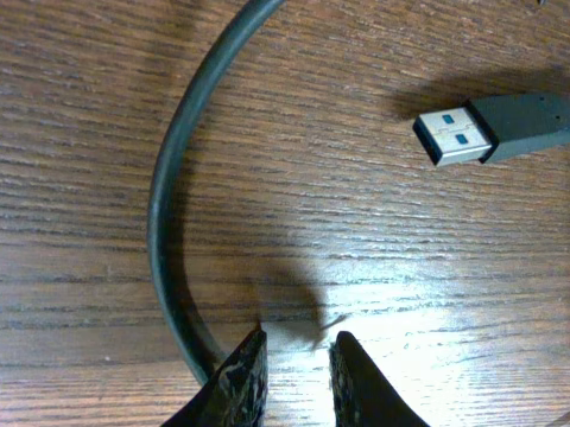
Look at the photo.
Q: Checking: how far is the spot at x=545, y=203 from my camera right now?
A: 0.11 meters.
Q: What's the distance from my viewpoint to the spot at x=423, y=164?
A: 0.09 meters.
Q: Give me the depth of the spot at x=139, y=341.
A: 0.09 meters.
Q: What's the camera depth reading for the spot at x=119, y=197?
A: 0.08 meters.
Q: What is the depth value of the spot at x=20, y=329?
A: 0.08 meters.
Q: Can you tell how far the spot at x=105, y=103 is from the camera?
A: 0.07 meters.
